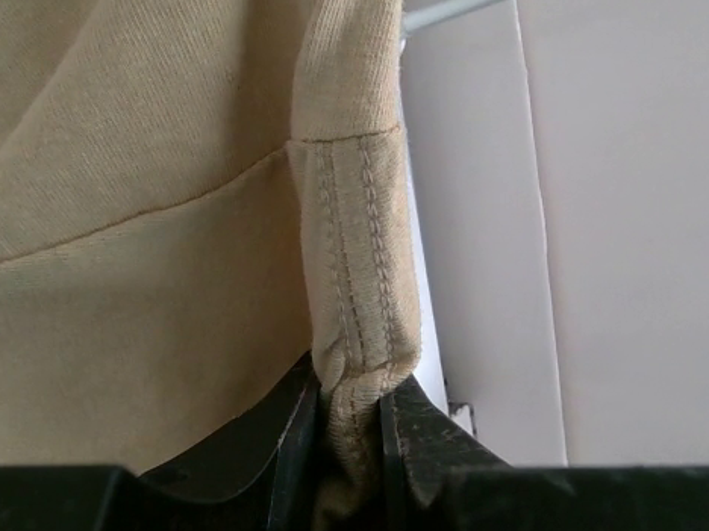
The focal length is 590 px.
Seen from the camera, of the point at (370, 34) and the point at (535, 177) the further one is the point at (535, 177).
The point at (653, 371) is at a depth of 0.71m.
Comparing the point at (187, 307) with the point at (477, 330), the object at greater depth is the point at (477, 330).
Looking at the point at (396, 256) and the point at (53, 50), the camera sits closer to the point at (396, 256).
